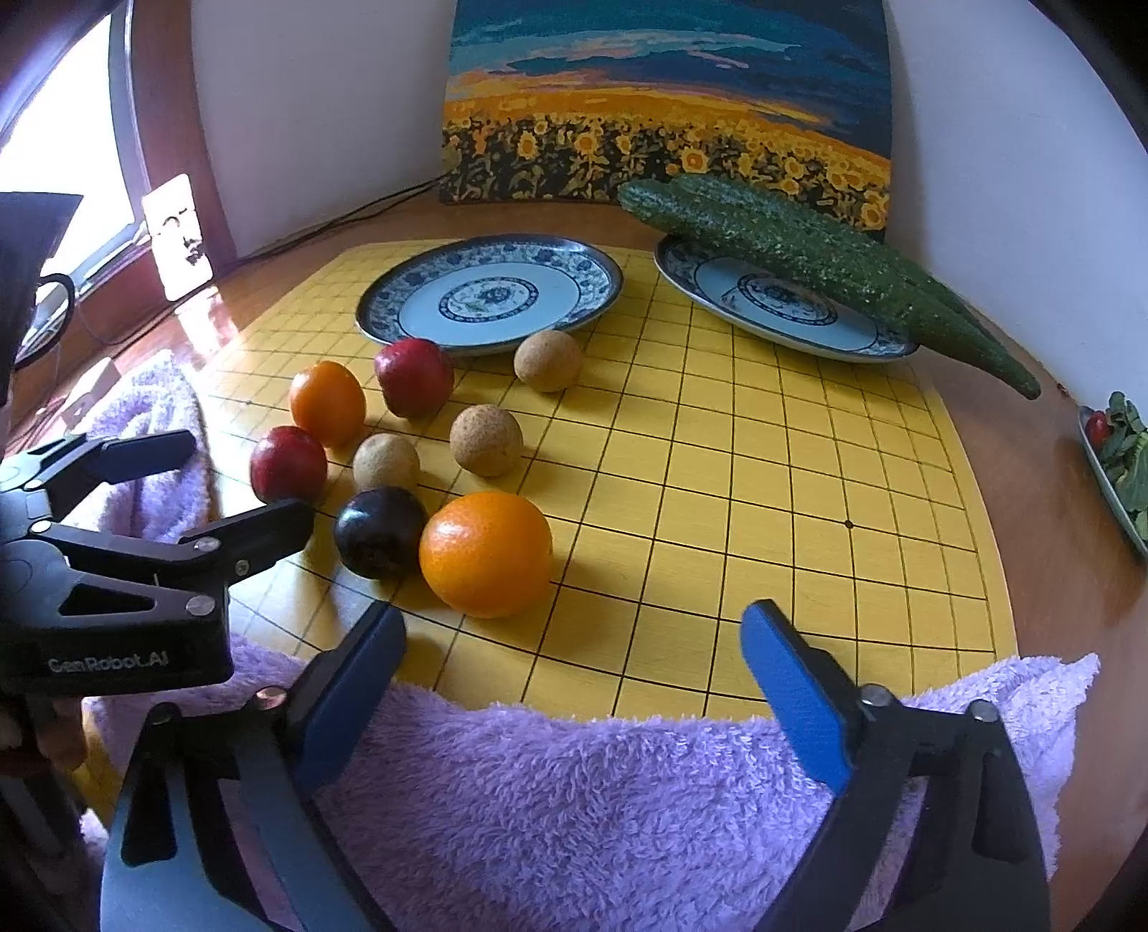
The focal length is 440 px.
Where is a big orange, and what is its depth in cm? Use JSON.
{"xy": [488, 548], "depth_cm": 10.2}
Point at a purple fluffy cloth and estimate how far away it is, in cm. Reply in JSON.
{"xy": [500, 816], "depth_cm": 6.9}
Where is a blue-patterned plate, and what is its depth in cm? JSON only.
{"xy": [476, 296], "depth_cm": 23.3}
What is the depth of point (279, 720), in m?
0.055
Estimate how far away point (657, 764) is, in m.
0.080
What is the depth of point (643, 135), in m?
0.339
